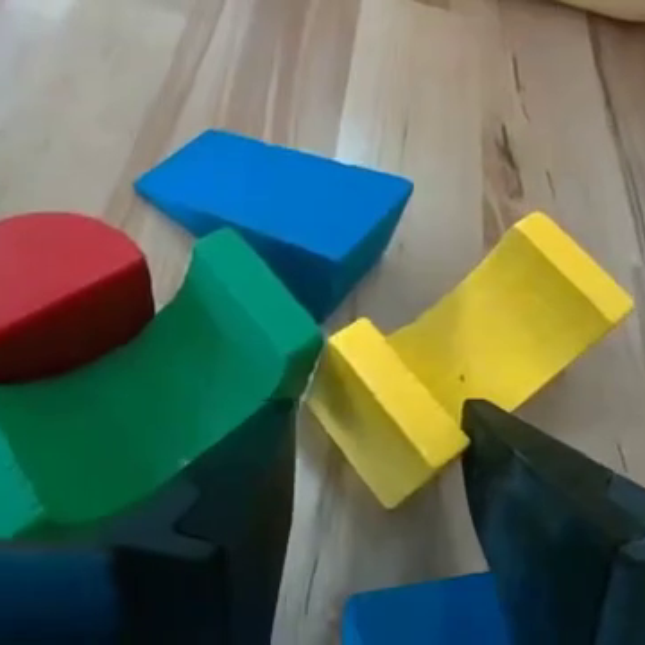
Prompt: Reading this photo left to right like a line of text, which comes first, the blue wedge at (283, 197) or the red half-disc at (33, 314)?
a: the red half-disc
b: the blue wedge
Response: a

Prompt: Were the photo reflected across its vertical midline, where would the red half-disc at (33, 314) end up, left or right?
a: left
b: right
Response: b

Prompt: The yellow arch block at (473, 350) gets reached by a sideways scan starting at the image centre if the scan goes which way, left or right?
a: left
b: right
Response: b

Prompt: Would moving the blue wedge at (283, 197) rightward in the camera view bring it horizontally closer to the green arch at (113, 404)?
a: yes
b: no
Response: b

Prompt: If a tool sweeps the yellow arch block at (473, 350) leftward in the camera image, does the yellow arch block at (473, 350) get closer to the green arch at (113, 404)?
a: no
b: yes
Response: b

